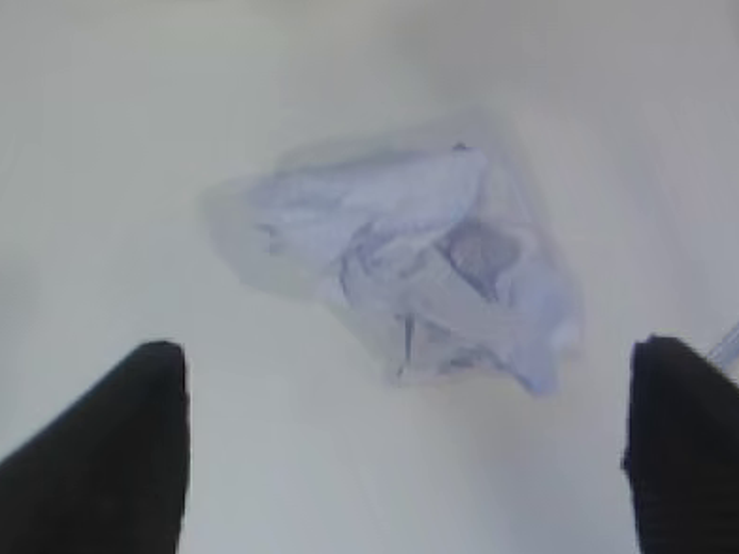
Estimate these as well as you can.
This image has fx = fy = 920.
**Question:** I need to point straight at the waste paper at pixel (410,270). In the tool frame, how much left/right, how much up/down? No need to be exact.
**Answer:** 3 mm right, then 86 mm down

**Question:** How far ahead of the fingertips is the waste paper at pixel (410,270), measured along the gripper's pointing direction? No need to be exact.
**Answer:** 199 mm

